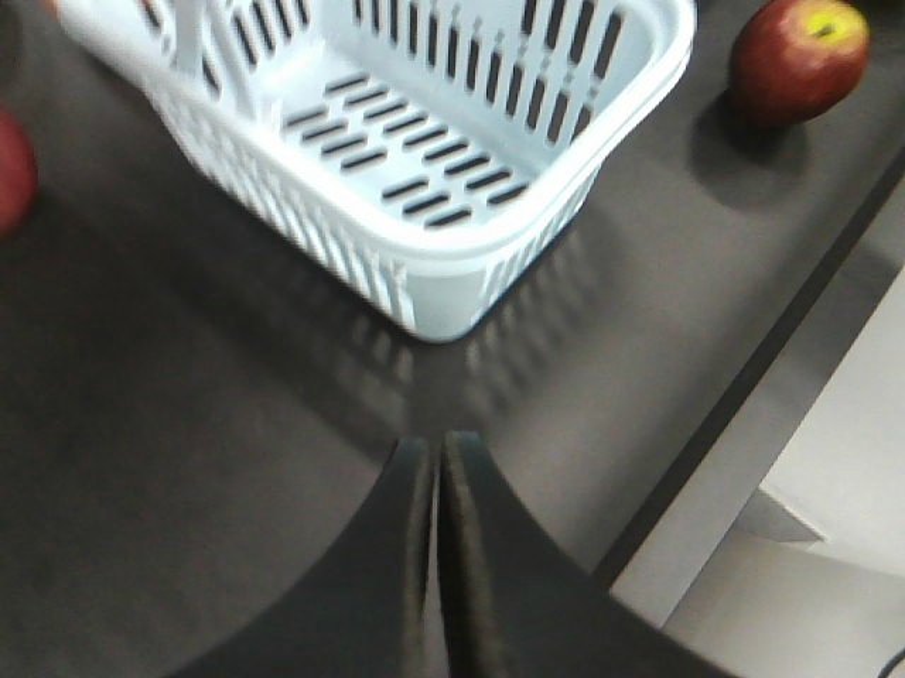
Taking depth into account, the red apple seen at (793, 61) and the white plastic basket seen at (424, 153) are 22.1 cm apart.
